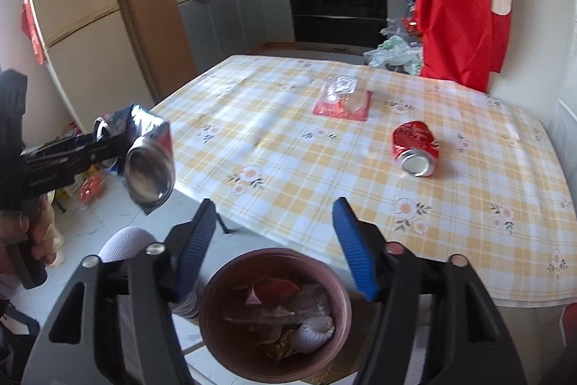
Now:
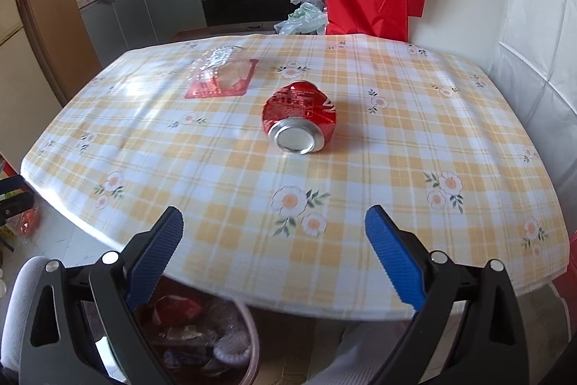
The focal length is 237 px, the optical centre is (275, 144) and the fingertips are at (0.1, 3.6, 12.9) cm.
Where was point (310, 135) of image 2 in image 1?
[427, 164]
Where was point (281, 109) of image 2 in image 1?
[404, 139]
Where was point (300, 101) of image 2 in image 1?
[417, 136]
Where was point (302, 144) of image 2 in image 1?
[419, 169]
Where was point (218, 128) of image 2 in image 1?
[349, 145]
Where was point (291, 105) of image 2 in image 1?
[411, 138]
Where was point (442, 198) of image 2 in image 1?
[500, 222]
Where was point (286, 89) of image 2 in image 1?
[409, 125]
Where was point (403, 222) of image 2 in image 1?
[474, 234]
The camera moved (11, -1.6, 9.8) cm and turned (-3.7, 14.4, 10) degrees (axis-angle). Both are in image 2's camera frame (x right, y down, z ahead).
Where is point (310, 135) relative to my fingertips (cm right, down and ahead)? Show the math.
Same point in image 1: (427, 164)
Lens distortion: too large to triangulate
Estimated depth ~ 27.0 cm
Right of the camera = (x - centre x) * depth / focal length = (310 - 275) * 27.0 / 237 = 4.0 cm
Down from the camera = (y - centre y) * depth / focal length = (135 - 144) * 27.0 / 237 = -1.0 cm
Offset = (right, down, depth) - fingertips = (4.0, -1.0, 27.0) - (0.1, 3.6, 12.9) = (3.9, -4.6, 14.1) cm
Between the fingers? no
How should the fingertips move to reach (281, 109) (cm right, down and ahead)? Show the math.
Same point in image 1: (404, 139)
Lens distortion: too large to triangulate
Estimated depth ~ 31.2 cm
Right of the camera = (x - centre x) * depth / focal length = (281 - 275) * 31.2 / 237 = 0.8 cm
Down from the camera = (y - centre y) * depth / focal length = (109 - 144) * 31.2 / 237 = -4.6 cm
Offset = (right, down, depth) - fingertips = (0.8, -4.6, 31.2) - (0.1, 3.6, 12.9) = (0.7, -8.2, 18.3) cm
Between the fingers? no
